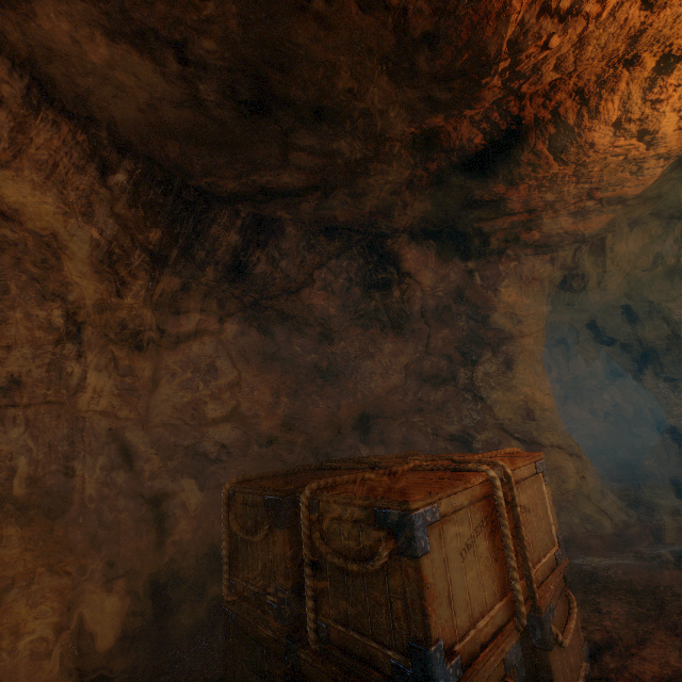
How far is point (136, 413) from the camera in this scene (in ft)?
15.4

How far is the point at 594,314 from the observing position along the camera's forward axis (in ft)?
34.1

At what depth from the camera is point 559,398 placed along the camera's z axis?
50.1 ft

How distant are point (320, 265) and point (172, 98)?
10.2ft

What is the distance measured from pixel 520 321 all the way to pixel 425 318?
1773mm

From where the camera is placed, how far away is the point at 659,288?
8242mm

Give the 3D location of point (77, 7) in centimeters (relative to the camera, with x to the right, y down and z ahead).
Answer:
(-186, -234, 240)

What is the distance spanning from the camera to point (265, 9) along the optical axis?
7.37ft

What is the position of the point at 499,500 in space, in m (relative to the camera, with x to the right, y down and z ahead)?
(1.04, 1.04, 2.23)

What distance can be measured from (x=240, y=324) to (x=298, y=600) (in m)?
4.23

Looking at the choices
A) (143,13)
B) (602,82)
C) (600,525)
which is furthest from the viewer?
(600,525)

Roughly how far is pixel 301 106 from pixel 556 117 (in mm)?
2484

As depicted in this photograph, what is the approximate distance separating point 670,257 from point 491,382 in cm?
437

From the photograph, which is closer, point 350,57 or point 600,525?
point 350,57

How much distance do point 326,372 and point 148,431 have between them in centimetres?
302

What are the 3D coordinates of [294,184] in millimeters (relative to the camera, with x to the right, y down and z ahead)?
(-601, -2024, 4422)

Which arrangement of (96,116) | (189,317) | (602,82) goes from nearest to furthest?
(602,82), (96,116), (189,317)

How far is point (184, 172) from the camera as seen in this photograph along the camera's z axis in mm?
3916

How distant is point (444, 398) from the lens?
7.19m

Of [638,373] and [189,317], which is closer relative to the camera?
[189,317]

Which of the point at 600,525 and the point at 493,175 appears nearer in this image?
the point at 493,175

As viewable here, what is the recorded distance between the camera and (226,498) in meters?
2.96

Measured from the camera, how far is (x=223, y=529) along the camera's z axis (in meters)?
2.89
